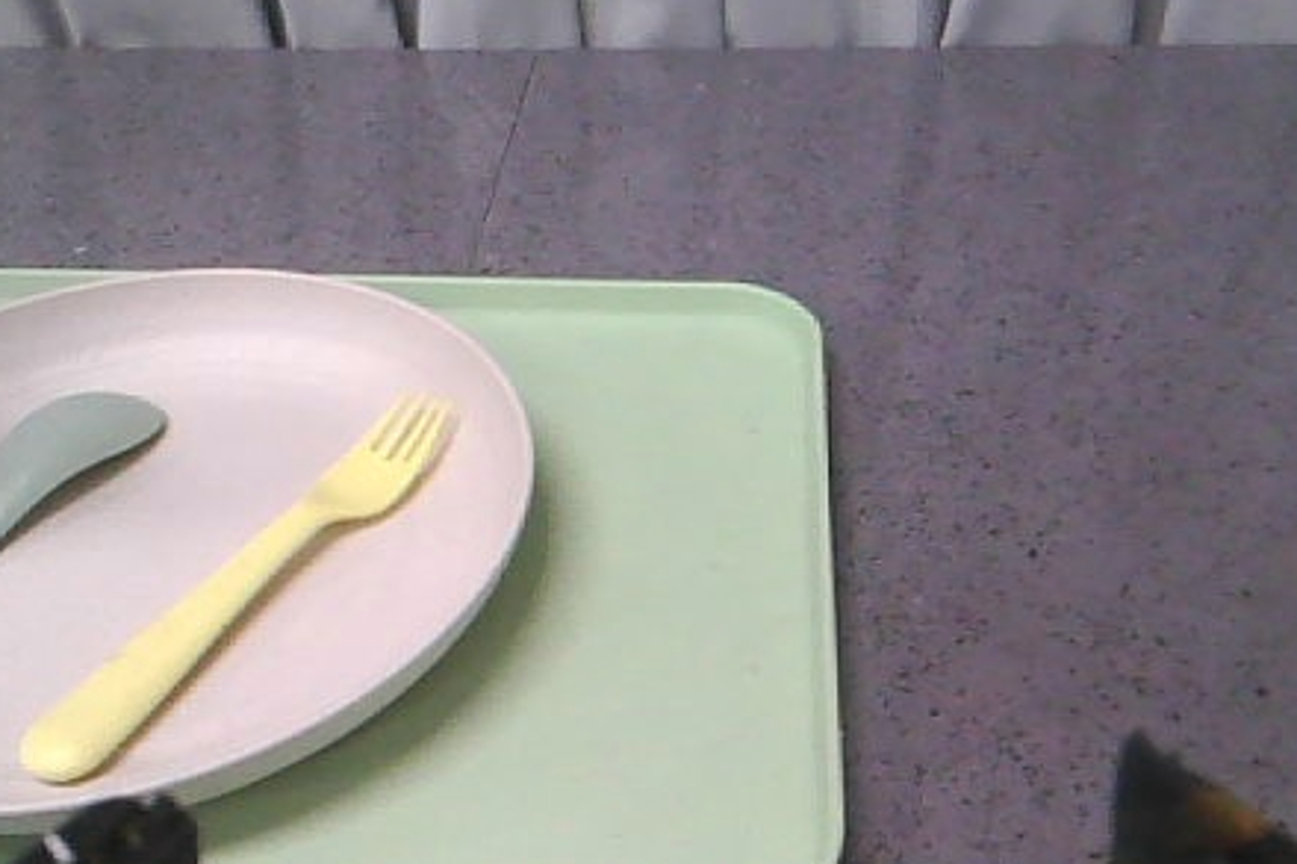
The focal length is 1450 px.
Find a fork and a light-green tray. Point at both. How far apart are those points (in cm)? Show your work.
Fork: pixel (86, 726), depth ≈ 35.9 cm
Light-green tray: pixel (611, 779), depth ≈ 35.1 cm
Difference across the image ≈ 13.0 cm
Depth difference = 35.9 - 35.1 = 0.8 cm
Distance = sqrt(difference across the image^2 + depth difference^2) = sqrt(13.0^2 + 0.8^2) = 13.0 cm
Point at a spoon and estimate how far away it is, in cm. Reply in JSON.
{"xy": [69, 437], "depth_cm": 43.9}
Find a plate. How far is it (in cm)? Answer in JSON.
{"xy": [272, 367], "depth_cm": 47.8}
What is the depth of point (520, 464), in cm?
40.0
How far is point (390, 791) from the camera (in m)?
0.350
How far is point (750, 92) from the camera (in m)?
0.660
